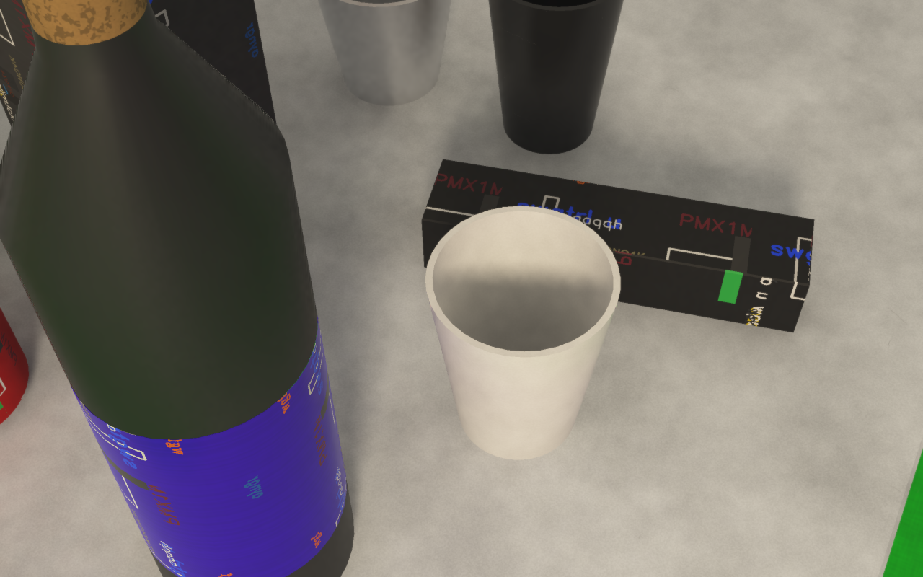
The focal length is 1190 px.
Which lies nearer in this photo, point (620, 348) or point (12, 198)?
point (12, 198)

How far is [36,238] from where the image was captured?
328mm

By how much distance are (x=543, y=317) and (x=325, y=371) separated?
0.515 ft

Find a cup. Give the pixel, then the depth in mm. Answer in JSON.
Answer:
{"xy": [520, 306], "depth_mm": 564}

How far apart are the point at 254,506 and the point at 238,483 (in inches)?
0.76

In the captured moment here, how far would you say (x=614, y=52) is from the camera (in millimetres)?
741

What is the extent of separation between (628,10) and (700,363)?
278 mm

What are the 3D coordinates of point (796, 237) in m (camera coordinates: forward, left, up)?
(0.592, -0.167, 0.025)

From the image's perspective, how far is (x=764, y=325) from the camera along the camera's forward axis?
604mm

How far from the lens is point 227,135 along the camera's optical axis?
33.1cm

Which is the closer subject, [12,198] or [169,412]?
[12,198]

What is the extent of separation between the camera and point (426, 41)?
0.68 metres

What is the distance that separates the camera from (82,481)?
555mm

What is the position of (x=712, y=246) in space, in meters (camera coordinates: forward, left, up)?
(0.589, -0.124, 0.021)

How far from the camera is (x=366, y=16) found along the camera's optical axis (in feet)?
2.13

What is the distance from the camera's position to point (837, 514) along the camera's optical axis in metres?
0.54

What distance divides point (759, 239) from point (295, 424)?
0.28 metres

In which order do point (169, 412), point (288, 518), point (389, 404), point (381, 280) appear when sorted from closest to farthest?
point (169, 412), point (288, 518), point (389, 404), point (381, 280)
